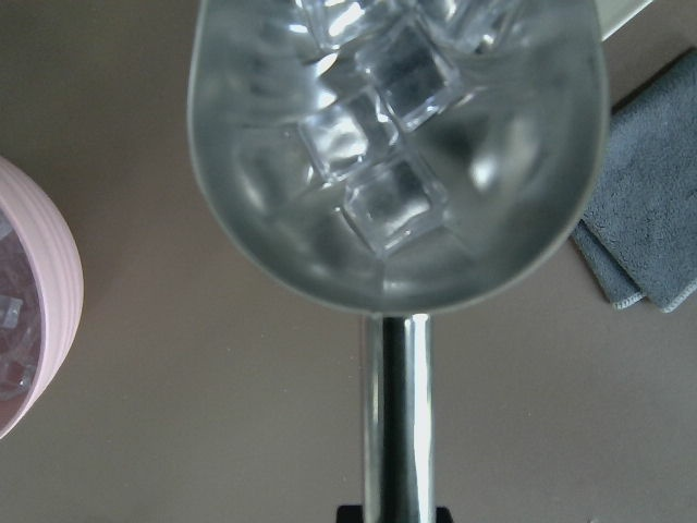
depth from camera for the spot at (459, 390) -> About 355 millimetres from the camera.
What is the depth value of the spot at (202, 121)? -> I'd say 135 millimetres.
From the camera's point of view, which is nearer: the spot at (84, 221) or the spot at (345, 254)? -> That's the spot at (345, 254).
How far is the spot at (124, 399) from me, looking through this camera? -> Somewhere near 374 millimetres.
